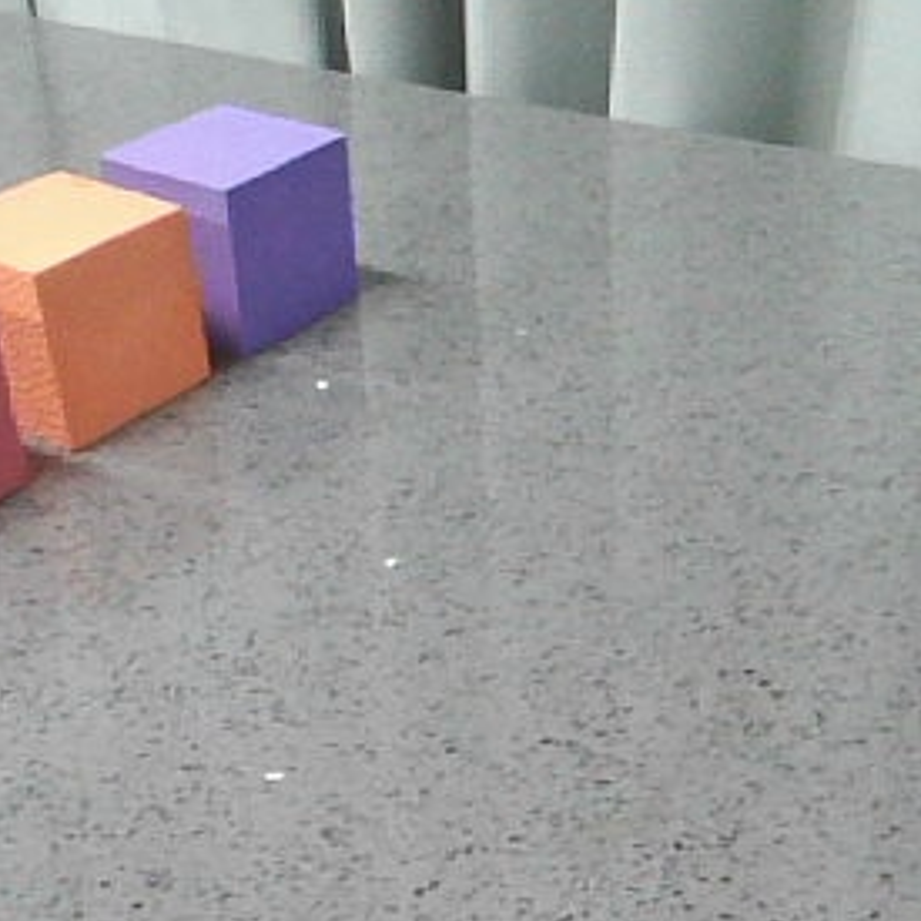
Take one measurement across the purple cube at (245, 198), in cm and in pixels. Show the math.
Actual span ≈ 8.1 cm
Edges: (202, 112), (307, 322)
Span in pixels = √((307 − 202)² + (322 − 112)²) = 235 px
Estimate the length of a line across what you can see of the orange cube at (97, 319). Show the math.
Actual span ≈ 8.2 cm
Edges: (21, 185), (149, 409)
Span in pixels = √((149 − 21)² + (409 − 185)²) = 258 px
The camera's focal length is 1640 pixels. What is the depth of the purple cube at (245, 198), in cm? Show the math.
Depth = focal length × actual span / span in pixels = 1640 × 8.1 / 235 = 56.5 cm
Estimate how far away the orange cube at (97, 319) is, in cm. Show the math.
Depth = focal length × actual span / span in pixels = 1640 × 8.2 / 258 = 52.1 cm
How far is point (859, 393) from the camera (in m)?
0.517
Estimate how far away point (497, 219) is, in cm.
64.4
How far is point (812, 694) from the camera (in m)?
0.398
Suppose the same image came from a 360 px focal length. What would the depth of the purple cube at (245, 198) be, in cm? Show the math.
Depth = focal length × actual span / span in pixels = 360 × 8.1 / 235 = 12.4 cm
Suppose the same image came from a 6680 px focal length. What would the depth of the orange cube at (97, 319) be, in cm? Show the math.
Depth = focal length × actual span / span in pixels = 6680 × 8.2 / 258 = 212.3 cm
